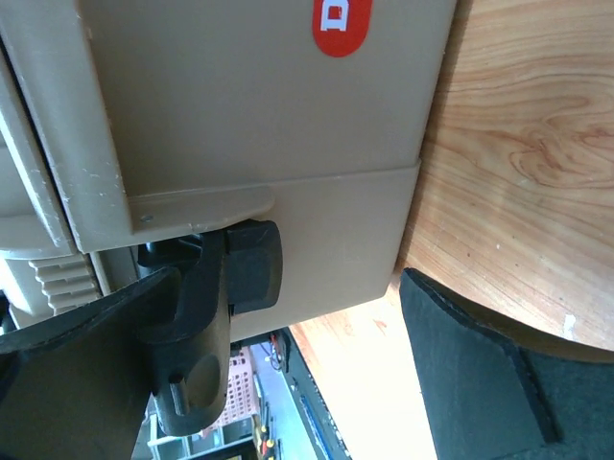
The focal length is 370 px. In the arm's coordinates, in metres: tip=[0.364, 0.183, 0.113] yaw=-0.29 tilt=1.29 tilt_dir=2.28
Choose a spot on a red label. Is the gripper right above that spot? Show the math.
Red label: pixel (340, 24)
Where the gripper would land: (484, 247)
Gap right in the image ≈ -0.021 m
Gap up in the image ≈ 0.096 m
Image right, in the arm's axes = (cos(yaw), sin(yaw)) = (cos(-0.29), sin(-0.29)) = (0.958, -0.286)
Image up, in the arm's axes = (-sin(yaw), cos(yaw)) = (0.286, 0.958)
Move = gap right × image right + gap up × image up = -0.021 × (0.958, -0.286) + 0.096 × (0.286, 0.958) = (0.007, 0.098) m
Goal = tip + move = (0.364, 0.183) + (0.007, 0.098) = (0.371, 0.281) m
Length of the move = √(0.007² + 0.098²) = 0.098 m
Lined up (within 0.02 m)? 0.098 ≥ 0.02, so no
